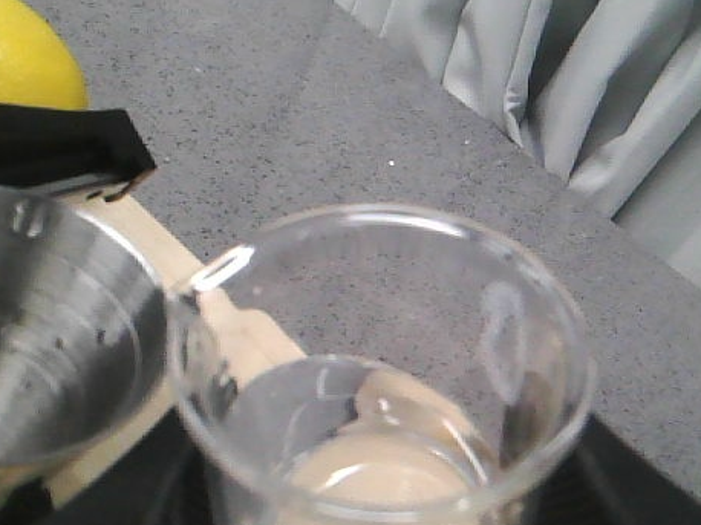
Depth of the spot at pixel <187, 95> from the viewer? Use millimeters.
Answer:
Roughly 433 mm from the viewpoint.
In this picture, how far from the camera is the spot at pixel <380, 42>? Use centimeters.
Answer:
Its depth is about 58.9 cm.
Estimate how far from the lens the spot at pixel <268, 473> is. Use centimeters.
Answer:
Its depth is about 8.1 cm.
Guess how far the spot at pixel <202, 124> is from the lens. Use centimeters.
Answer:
Approximately 42.0 cm.
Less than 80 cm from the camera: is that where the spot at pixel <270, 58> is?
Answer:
Yes
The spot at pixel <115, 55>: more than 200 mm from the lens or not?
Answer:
Yes
